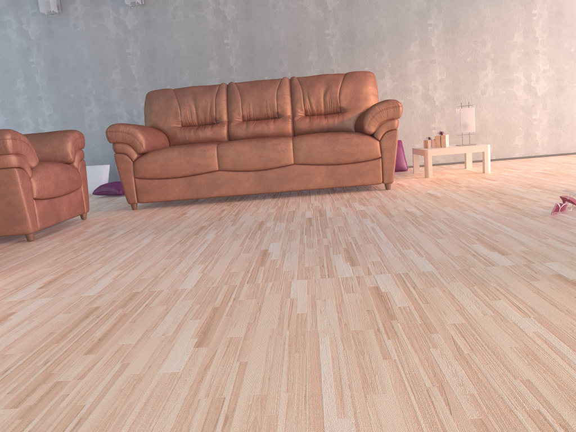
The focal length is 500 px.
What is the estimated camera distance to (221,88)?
438cm

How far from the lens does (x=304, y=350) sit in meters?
1.10

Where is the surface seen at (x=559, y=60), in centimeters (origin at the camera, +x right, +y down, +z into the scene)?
(280, -160, 513)

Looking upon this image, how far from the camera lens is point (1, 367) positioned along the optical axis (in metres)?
1.15

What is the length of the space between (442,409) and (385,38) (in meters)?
4.89

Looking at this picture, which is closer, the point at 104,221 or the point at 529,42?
the point at 104,221

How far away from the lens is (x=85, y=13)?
522 cm

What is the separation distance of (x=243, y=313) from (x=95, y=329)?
0.40 metres

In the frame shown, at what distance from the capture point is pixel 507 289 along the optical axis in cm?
138

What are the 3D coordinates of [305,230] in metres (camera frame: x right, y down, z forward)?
(0.09, 0.07, 2.43)

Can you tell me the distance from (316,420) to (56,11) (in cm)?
554

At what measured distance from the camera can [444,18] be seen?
510 cm

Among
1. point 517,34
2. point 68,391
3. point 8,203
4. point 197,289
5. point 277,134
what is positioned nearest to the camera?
point 68,391

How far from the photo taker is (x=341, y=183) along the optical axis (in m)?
3.68

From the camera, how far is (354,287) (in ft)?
4.93

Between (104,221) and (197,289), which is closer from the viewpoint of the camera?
(197,289)

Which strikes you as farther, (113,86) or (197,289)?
(113,86)

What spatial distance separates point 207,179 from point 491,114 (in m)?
3.24

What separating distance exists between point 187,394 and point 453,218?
1804 mm

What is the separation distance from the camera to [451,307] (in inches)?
50.2

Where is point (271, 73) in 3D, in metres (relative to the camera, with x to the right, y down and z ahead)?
(-0.17, -1.50, 5.26)

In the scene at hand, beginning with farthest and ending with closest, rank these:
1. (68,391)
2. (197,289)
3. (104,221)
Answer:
(104,221)
(197,289)
(68,391)

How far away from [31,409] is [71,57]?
5145 mm
